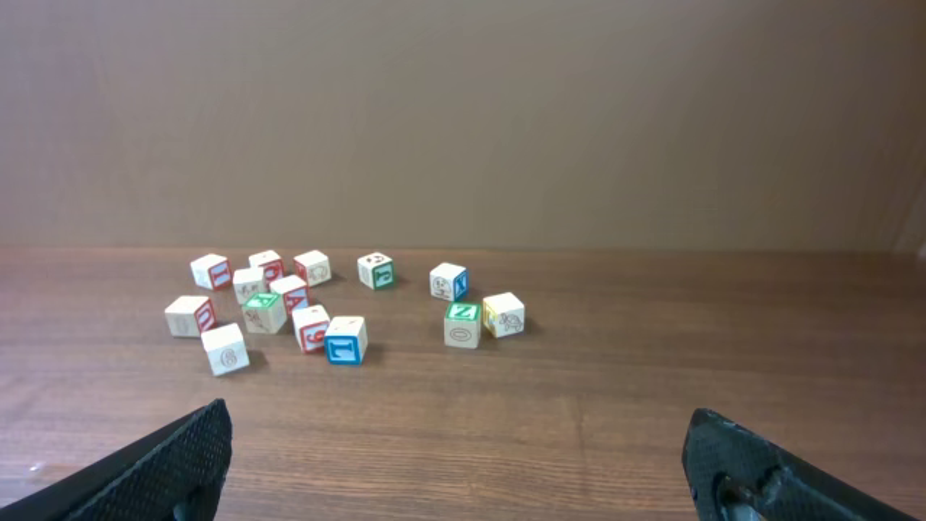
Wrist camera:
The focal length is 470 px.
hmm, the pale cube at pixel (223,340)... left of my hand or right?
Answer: The pale cube at pixel (223,340) is positioned to the gripper's left.
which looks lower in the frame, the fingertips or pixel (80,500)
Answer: Pixel (80,500) is lower in the frame.
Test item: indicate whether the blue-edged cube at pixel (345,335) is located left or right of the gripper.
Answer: With respect to the fingers, the blue-edged cube at pixel (345,335) is located on the left.
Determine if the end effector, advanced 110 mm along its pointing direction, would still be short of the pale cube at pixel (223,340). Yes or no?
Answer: yes
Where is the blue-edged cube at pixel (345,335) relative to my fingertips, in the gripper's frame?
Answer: Using the gripper's own axes, the move from the fingertips to the blue-edged cube at pixel (345,335) is 101 mm left, 159 mm down and 272 mm forward.
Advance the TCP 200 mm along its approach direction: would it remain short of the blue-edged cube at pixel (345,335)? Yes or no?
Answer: yes
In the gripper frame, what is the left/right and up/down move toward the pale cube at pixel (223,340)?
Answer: To center the pale cube at pixel (223,340) on the tool axis, the gripper moves 204 mm left and 159 mm down.
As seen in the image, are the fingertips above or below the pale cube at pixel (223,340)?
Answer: The fingertips appear below the pale cube at pixel (223,340) in the image.
